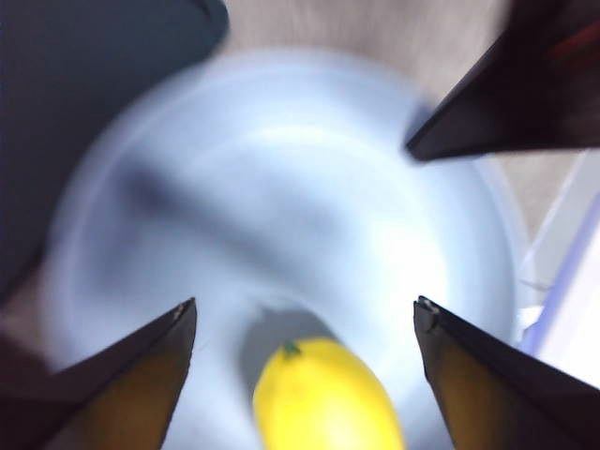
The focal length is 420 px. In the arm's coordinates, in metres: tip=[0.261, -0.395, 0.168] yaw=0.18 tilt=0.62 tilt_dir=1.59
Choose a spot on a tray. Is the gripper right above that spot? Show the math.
Tray: at (95, 94)
Where the gripper would land: (281, 332)
Offset right in the picture ~ -0.131 m
Offset up in the picture ~ 0.159 m
Picture right, in the arm's axes = (cos(yaw), sin(yaw)) = (cos(0.18), sin(0.18)) = (0.984, 0.179)
Picture up, in the arm's axes = (-sin(yaw), cos(yaw)) = (-0.179, 0.984)
Move = offset right * picture right + offset up * picture up = -0.131 * (0.984, 0.179) + 0.159 * (-0.179, 0.984) = (-0.157, 0.133) m
Target = tip + move = (0.261, -0.395) + (-0.157, 0.133) = (0.104, -0.262) m
Length of the move = sqrt((-0.157)**2 + 0.133**2) = 0.206 m
Lined up (within 0.02 m)? 0.206 >= 0.02, so no
